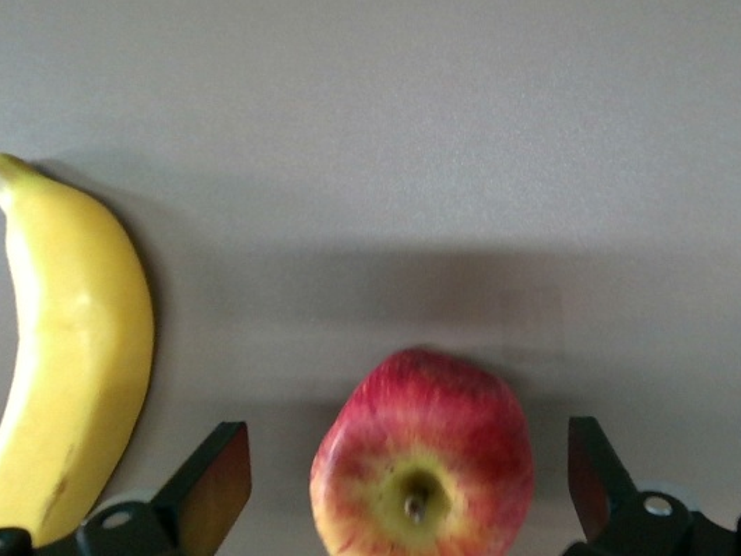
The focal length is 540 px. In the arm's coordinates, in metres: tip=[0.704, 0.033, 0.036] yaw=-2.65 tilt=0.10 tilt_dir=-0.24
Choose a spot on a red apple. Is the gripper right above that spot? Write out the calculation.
Red apple: at (421, 474)
Going straight down, the gripper lands at: (412, 431)
Gap right in the picture ≈ 0.004 m
Gap up in the picture ≈ -0.010 m
Picture right, in the arm's axes = (cos(yaw), sin(yaw)) = (cos(-2.65), sin(-2.65)) = (-0.882, -0.472)
Picture up, in the arm's axes = (-sin(yaw), cos(yaw)) = (0.472, -0.882)
Move = gap right × picture right + gap up × picture up = 0.004 × (-0.882, -0.472) + (-0.010) × (0.472, -0.882) = (-0.008, 0.007) m
Goal = tip + move = (0.704, 0.033) + (-0.008, 0.007) = (0.696, 0.040) m
Distance to move = √((-0.008)² + 0.007²) = 0.011 m
Lined up (within 0.02 m)? 0.011 < 0.02, so yes
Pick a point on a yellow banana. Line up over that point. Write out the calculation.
Yellow banana: at (70, 361)
Going straight down, the gripper lands at: (412, 431)
Gap right in the picture ≈ -0.121 m
Gap up in the picture ≈ 0.017 m
Picture right, in the arm's axes = (cos(yaw), sin(yaw)) = (cos(-2.65), sin(-2.65)) = (-0.882, -0.472)
Picture up, in the arm's axes = (-sin(yaw), cos(yaw)) = (0.472, -0.882)
Move = gap right × picture right + gap up × picture up = -0.121 × (-0.882, -0.472) + 0.017 × (0.472, -0.882) = (0.115, 0.042) m
Goal = tip + move = (0.704, 0.033) + (0.115, 0.042) = (0.819, 0.075) m
Distance to move = √(0.115² + 0.042²) = 0.122 m
Lined up before the move (within 0.02 m)? 0.122 ≥ 0.02, so no
